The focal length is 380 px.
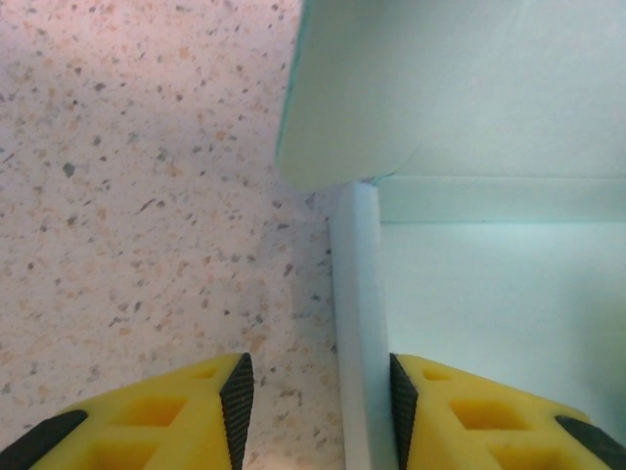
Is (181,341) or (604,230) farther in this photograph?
(604,230)

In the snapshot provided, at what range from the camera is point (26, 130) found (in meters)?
0.113

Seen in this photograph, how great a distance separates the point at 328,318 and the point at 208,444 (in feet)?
0.216

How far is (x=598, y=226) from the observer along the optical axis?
14.4cm

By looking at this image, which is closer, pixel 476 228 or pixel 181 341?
pixel 181 341

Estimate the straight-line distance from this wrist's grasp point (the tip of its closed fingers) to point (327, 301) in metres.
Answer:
0.034

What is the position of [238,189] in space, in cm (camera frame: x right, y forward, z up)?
(-2.4, 12.4, 1.5)

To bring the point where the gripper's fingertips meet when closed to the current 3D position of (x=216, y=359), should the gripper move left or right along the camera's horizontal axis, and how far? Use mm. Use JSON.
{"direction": "left", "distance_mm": 23}

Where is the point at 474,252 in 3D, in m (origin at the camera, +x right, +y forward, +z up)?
(0.058, 0.136, -0.006)

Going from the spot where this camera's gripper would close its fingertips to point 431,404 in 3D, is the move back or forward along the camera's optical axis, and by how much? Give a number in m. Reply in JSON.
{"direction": "back", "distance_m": 0.028}

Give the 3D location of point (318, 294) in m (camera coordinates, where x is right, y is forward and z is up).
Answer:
(0.002, 0.124, -0.019)

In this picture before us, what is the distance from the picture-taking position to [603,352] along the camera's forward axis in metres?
0.135

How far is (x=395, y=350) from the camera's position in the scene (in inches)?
4.88

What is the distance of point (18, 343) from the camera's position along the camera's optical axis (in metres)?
0.103

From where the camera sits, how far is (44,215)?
0.361ft

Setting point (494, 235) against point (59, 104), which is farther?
point (494, 235)

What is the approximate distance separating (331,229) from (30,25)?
115mm

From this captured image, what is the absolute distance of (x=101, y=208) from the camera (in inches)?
4.49

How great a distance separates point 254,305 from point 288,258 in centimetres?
1.8

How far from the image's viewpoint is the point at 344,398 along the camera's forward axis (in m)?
0.111

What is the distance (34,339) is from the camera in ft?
0.341

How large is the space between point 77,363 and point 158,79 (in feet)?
0.298

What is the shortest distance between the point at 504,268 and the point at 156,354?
0.393ft

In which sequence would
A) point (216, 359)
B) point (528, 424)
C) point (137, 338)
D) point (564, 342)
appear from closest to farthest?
point (528, 424) < point (216, 359) < point (137, 338) < point (564, 342)

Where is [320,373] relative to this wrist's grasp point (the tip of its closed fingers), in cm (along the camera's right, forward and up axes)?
(0.1, 2.6, -0.9)

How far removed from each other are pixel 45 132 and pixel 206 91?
0.051 meters

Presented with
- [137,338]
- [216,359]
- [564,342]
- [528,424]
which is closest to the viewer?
[528,424]
